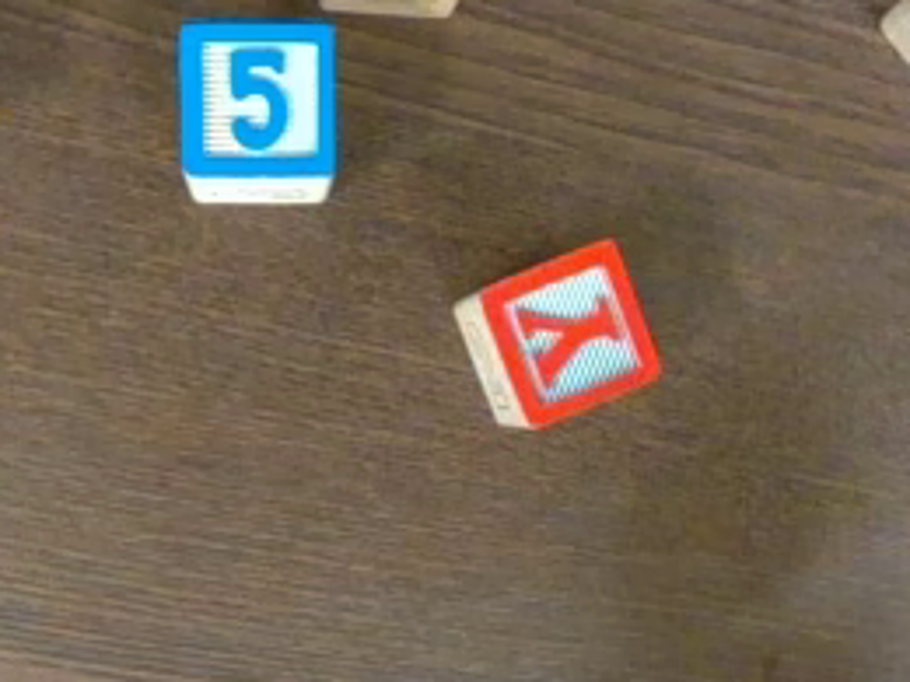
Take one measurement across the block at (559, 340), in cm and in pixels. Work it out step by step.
Actual span: about 3.1 cm
Edge pixels: (530, 266), (587, 409)
Span in the image = sqrt((587 - 530)^2 + (409 - 266)^2) = 154 px
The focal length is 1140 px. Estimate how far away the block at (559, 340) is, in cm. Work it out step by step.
Distance = focal length * actual span / span in the image = 1140 * 3.1 / 154 = 22.9 cm
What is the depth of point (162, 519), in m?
0.257
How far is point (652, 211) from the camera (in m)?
0.257
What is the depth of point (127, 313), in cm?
25.2
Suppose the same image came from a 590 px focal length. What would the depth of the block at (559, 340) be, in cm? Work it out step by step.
Distance = focal length * actual span / span in the image = 590 * 3.1 / 154 = 11.9 cm
